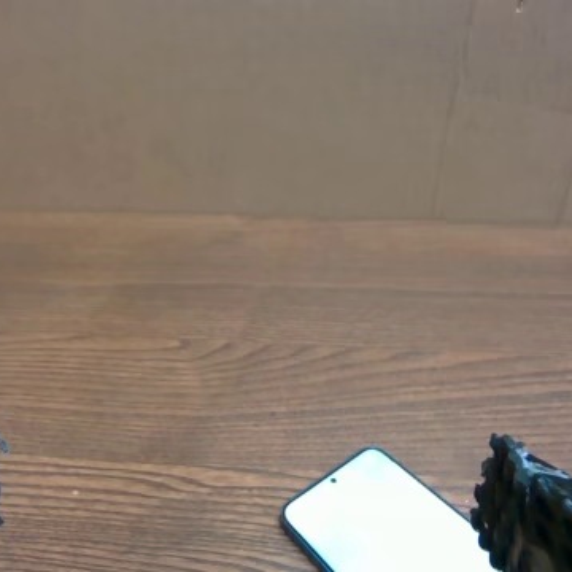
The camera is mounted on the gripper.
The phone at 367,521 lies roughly 197 mm from the fingertips.
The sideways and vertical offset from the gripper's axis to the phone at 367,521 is 63 mm right and 150 mm down.
